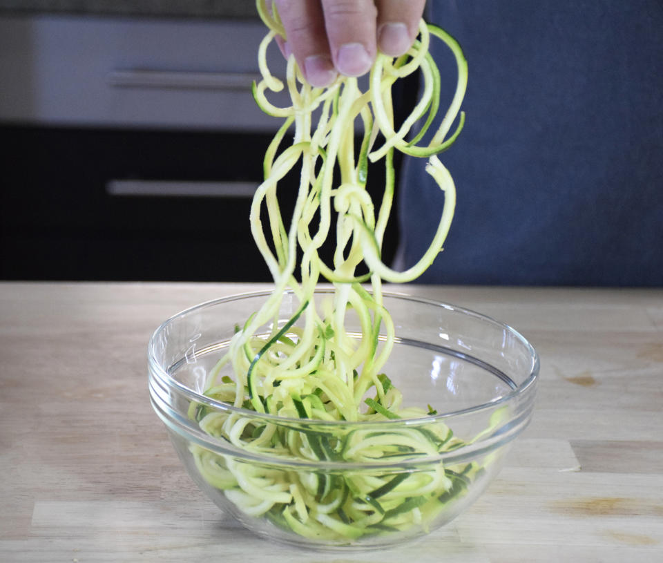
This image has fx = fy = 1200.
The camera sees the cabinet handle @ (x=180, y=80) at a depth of 1.491 m.
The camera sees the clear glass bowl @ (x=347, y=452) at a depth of 0.483 m.
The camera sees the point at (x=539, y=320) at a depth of 0.791 m.
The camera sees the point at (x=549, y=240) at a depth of 1.035 m.
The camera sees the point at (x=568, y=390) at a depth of 0.684 m.
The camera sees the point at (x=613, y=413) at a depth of 0.657 m.
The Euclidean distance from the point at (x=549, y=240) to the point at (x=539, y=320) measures 0.256 m.
